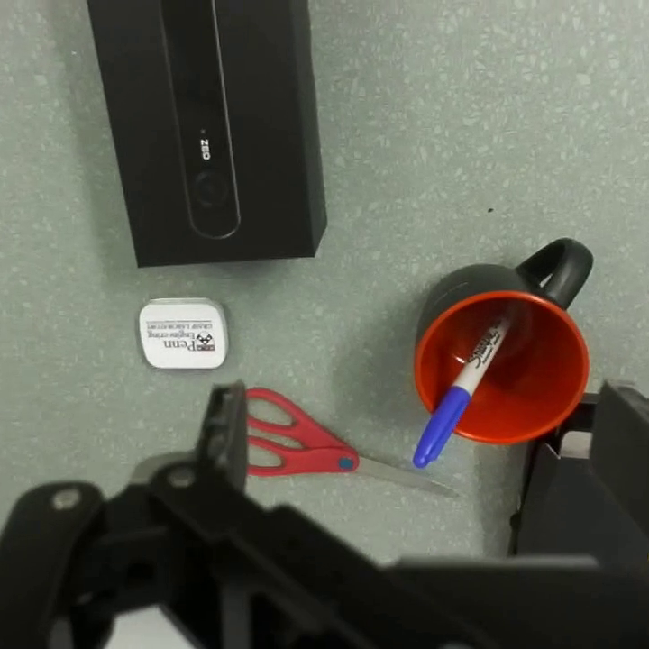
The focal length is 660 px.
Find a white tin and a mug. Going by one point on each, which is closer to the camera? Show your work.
White tin: pixel (184, 334), depth ≈ 45.8 cm
Mug: pixel (540, 392), depth ≈ 38.3 cm
Compare the depths: 38.3 < 45.8
Closer: mug
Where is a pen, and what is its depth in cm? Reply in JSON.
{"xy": [460, 387], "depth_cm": 36.5}
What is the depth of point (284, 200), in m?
0.348
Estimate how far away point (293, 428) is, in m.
0.481
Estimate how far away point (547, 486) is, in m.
0.409
